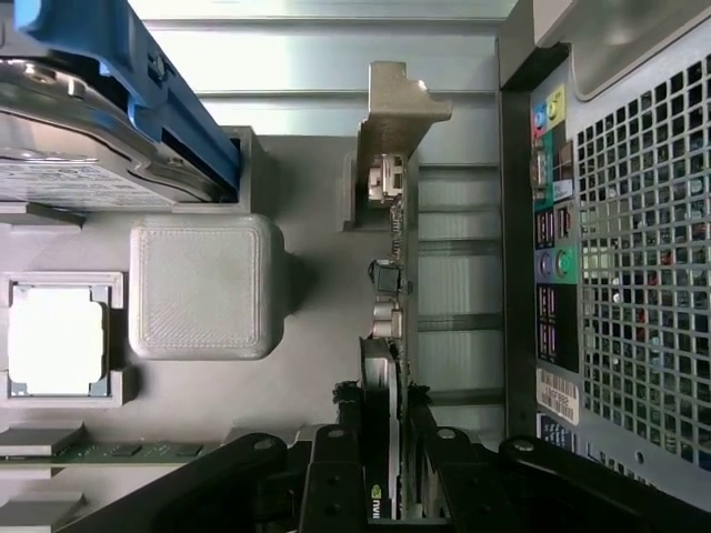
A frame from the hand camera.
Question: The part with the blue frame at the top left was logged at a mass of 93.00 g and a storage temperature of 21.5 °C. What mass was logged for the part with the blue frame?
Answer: 93.00 g

Question: Say the depth of the grey tray seen at x=316, y=212. Report lengths in centimeters. Leave out the unit.
Answer: 22.3

Question: Which one is more in the foreground, the gpu seen at x=384, y=361 or the cpu seen at x=56, y=339?
Answer: gpu

Question: dist the cpu seen at x=56, y=339 to the grey tray seen at x=316, y=212, in centimeters? Leave out the unit.
Answer: 13.6

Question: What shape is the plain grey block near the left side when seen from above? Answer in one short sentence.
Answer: It is a square with rounded corners.

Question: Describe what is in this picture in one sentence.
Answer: A black gripper holds a circuit card with a metal bracket above a grey surface, with other computer parts on the left and a metal mesh panel on the right.

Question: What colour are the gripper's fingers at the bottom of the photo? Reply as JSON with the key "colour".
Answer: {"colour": "black"}

